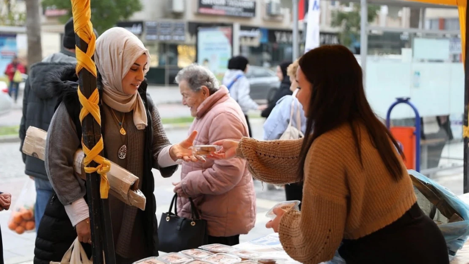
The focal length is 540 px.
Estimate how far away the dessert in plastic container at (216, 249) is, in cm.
283.4
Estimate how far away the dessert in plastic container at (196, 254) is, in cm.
270.5
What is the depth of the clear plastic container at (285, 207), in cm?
265.4
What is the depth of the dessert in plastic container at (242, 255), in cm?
277.0
